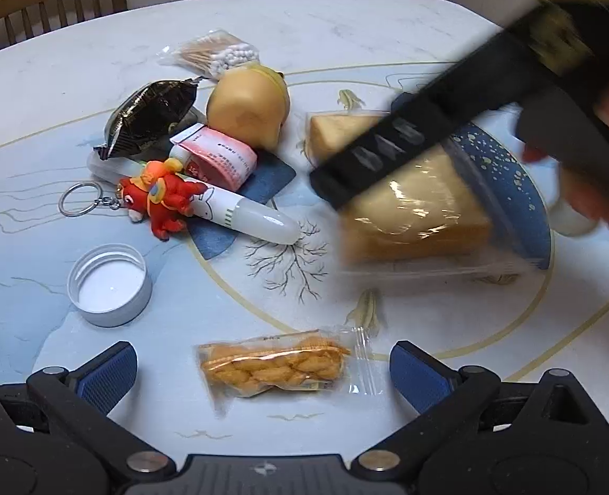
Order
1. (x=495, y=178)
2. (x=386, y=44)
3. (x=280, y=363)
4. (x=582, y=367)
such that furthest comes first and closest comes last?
(x=386, y=44)
(x=495, y=178)
(x=582, y=367)
(x=280, y=363)

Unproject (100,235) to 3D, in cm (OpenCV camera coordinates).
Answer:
(-11.2, -0.7, 19.7)

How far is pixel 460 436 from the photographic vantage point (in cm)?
6.8

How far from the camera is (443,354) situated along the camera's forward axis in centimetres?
16.8

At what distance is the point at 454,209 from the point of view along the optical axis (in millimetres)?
184

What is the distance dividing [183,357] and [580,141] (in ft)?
0.581

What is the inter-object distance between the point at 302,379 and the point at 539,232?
0.602ft

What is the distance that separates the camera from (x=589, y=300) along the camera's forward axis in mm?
193

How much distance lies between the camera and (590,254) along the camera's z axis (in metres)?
0.217

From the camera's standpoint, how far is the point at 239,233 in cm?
20.4

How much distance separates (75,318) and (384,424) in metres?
0.148

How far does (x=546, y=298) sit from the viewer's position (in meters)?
0.192

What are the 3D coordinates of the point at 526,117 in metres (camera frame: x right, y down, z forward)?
(0.085, -0.048, 0.127)

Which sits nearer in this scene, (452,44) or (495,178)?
(495,178)

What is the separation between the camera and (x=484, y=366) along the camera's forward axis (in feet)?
0.541

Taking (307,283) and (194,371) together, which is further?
(307,283)

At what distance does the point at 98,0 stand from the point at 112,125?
989mm
